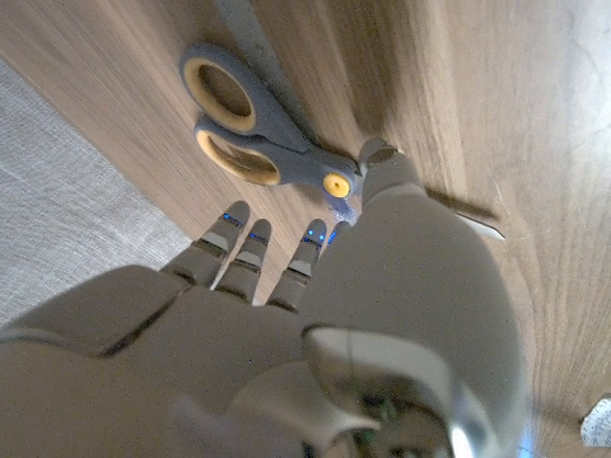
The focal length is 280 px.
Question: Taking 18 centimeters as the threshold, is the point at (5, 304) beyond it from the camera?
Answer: yep

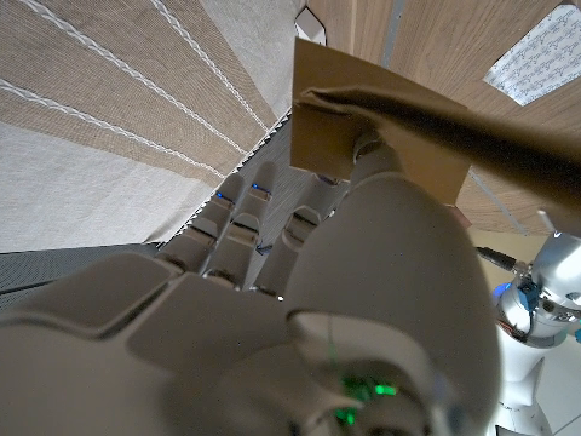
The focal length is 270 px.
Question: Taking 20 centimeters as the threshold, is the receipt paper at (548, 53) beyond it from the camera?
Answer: yep

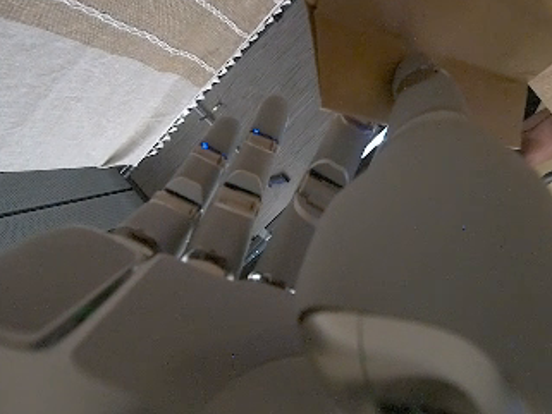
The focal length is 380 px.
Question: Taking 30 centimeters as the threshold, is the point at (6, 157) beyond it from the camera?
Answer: yep

